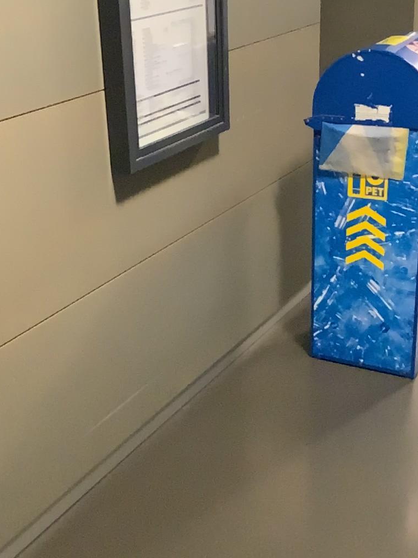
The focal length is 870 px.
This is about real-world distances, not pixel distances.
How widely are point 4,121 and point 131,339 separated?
84 cm

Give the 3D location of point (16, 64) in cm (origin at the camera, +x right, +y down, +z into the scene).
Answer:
(-42, -47, 188)

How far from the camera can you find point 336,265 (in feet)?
9.56

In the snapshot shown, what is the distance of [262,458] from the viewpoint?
8.41 ft

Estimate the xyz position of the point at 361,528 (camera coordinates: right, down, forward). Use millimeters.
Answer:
(388, 634, 2260)

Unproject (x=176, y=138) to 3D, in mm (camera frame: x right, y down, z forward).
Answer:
(-92, -400, 2466)

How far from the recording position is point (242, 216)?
2.95 meters

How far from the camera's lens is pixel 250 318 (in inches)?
124

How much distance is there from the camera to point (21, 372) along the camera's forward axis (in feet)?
6.83

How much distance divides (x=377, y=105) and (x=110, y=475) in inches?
53.3

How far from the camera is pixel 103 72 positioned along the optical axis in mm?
2150

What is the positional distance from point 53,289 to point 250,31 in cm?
115

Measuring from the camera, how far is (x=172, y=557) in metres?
2.18

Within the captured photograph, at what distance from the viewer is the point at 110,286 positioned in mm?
2365

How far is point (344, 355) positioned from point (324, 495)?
0.72m

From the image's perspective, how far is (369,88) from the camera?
2649 millimetres
